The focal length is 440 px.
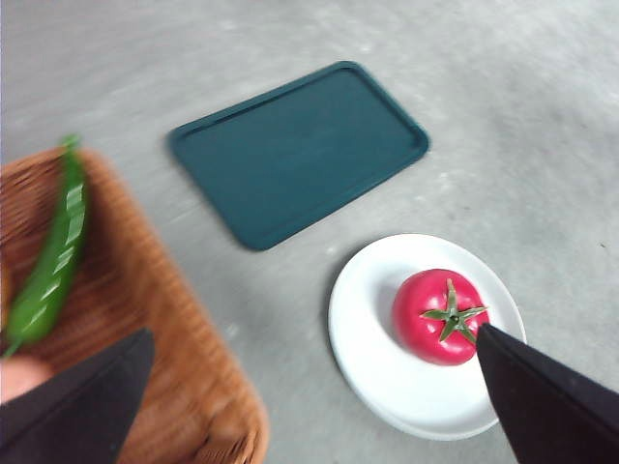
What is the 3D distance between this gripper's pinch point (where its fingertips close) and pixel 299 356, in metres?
0.273

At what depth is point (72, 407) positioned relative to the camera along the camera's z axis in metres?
0.088

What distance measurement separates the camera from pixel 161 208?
1.389 feet

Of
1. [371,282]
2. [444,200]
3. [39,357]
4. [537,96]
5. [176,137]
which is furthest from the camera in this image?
[537,96]

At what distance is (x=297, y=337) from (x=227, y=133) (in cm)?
23.3

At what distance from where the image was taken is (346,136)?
1.671ft

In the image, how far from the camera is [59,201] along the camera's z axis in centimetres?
35.0

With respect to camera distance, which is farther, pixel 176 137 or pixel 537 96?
pixel 537 96

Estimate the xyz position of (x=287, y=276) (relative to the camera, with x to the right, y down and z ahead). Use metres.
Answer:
(-0.028, 0.042, 0.416)

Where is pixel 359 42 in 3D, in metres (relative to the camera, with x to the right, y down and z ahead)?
(0.058, -0.258, 0.597)

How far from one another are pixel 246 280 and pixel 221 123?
0.610ft

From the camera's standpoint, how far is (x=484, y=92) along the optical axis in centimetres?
59.9

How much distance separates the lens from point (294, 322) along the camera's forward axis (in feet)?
1.302

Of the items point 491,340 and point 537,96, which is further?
point 537,96

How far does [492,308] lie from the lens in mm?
435

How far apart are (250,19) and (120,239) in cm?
36.5

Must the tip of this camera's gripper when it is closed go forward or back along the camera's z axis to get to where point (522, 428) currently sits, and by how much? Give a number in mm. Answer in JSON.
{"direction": "back", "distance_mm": 23}

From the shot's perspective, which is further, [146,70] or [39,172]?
[146,70]

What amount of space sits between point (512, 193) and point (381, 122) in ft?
0.579

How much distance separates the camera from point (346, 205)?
468 millimetres

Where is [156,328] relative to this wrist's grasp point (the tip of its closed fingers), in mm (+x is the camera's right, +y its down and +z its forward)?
(-130, 48, 232)

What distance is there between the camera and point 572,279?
0.481m

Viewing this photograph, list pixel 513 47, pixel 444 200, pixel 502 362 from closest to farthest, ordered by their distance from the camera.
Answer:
1. pixel 502 362
2. pixel 444 200
3. pixel 513 47

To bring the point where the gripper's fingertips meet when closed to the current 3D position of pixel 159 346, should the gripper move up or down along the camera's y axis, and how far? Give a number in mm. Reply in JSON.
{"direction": "down", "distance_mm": 63}

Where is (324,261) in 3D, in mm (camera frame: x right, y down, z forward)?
(8, 29, 432)

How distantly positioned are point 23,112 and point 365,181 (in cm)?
35.6

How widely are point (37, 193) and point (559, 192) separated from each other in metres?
0.554
